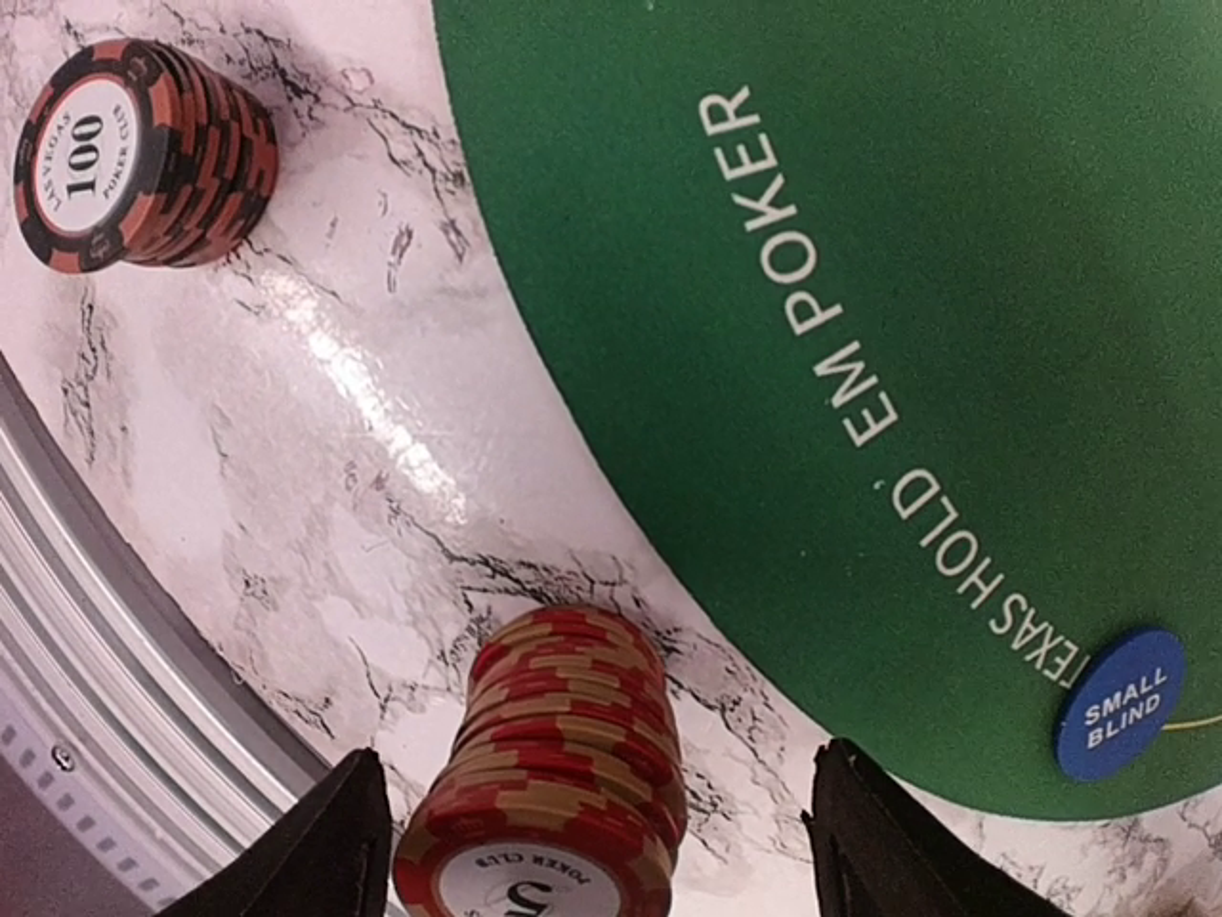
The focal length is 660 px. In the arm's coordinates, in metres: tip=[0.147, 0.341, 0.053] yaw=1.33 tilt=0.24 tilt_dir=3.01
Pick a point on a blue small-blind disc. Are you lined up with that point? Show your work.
Blue small-blind disc: at (1121, 705)
Spot straight below the gripper: (602, 787)
Offset right in the picture ≈ 0.140 m
Offset up in the picture ≈ -0.026 m (measured parallel to the ground, though from here the point appears above the landing spot)
Picture right, in the arm's axes = (cos(yaw), sin(yaw)) = (cos(1.33), sin(1.33)) = (0.238, 0.971)
Picture up, in the arm's axes = (-sin(yaw), cos(yaw)) = (-0.971, 0.238)
Move = offset right × picture right + offset up × picture up = 0.140 × (0.238, 0.971) + (-0.026) × (-0.971, 0.238) = (0.059, 0.130) m
New position = tip + move = (0.147, 0.341) + (0.059, 0.130) = (0.206, 0.471) m
Length of the move = √(0.059² + 0.130²) = 0.143 m
Lined up (within 0.02 m)? 0.143 ≥ 0.02, so no
